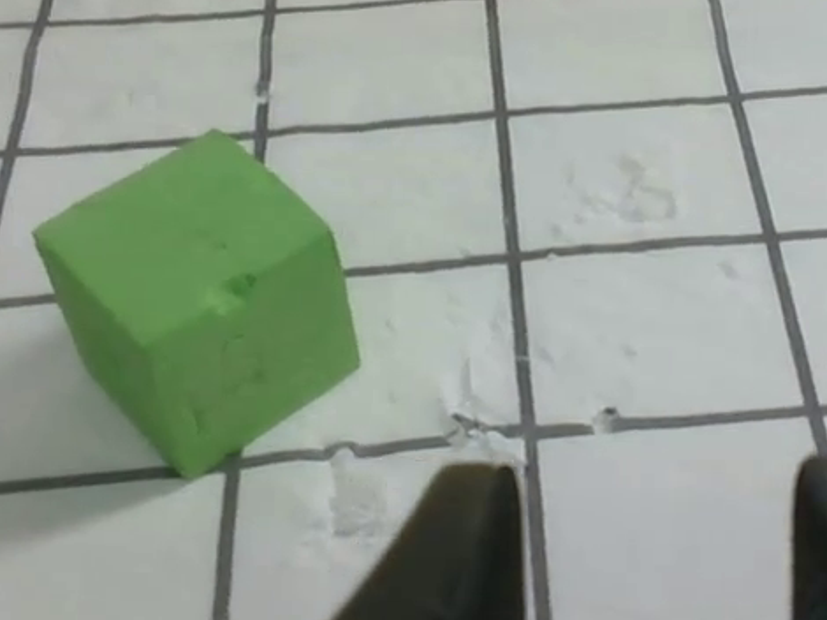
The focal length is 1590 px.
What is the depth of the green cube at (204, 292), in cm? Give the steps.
True span: about 4.6 cm
Edges: (129, 176), (284, 416)
Span in the image = sqrt((284 - 129)^2 + (416 - 176)^2) = 286 px
Depth = focal length * true span / span in the image = 1590 * 4.6 / 286 = 25.6 cm
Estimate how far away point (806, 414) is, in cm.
26.6
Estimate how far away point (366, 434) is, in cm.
26.4
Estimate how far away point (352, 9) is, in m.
0.346
